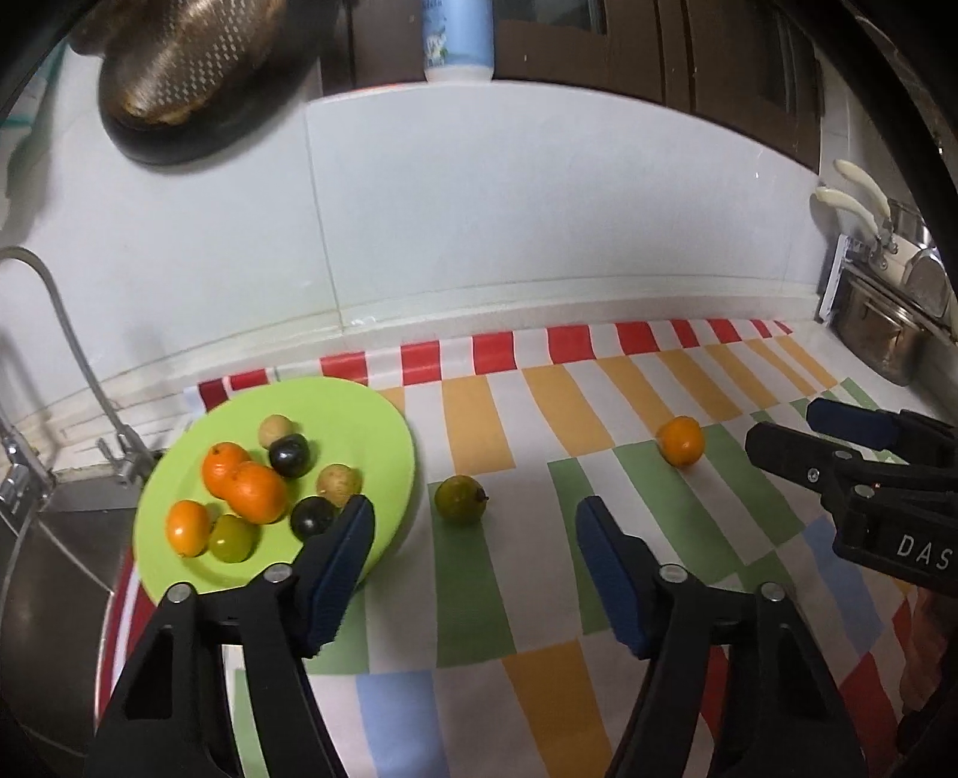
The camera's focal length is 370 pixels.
[request] Before I do anything, I need to know how wide the green fruit at (x=460, y=498) is. (Unit: cm) Number only.
[reply] 2.7
[request] how far away is the round lime-green plate at (x=351, y=425) from the camera in this shot
(Unit: cm) Number only.
[reply] 25.4
